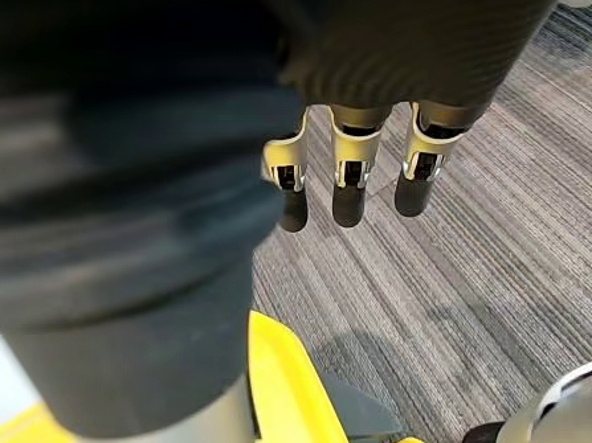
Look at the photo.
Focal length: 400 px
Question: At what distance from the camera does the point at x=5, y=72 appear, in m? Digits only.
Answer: 0.042

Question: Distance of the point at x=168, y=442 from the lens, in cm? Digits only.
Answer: 6.1

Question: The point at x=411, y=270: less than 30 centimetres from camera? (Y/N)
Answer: N.

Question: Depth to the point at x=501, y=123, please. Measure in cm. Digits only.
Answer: 64.1

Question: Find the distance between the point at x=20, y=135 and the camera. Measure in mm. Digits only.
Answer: 45

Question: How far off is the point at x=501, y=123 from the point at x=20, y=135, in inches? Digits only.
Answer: 28.1

